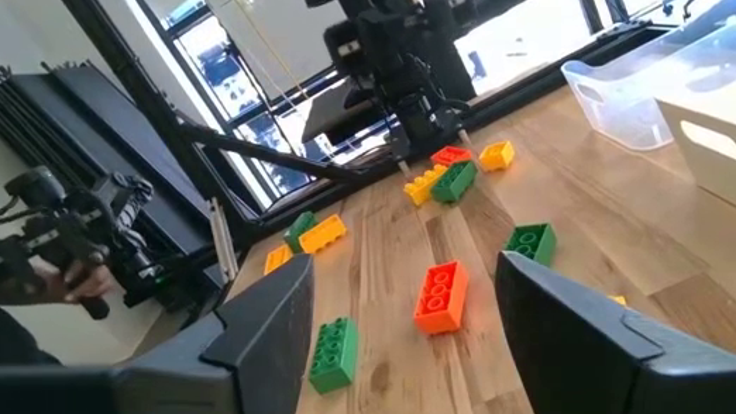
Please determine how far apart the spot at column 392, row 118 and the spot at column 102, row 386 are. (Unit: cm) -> About 75.6 centimetres.
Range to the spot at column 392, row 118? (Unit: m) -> About 0.772 metres from the camera.
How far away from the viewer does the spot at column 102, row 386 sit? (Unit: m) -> About 0.037 metres.
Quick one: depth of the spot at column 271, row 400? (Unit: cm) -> 7.5 centimetres, roughly.
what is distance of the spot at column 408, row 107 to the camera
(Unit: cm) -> It's 71.7 centimetres away.
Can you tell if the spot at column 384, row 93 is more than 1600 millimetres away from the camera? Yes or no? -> No
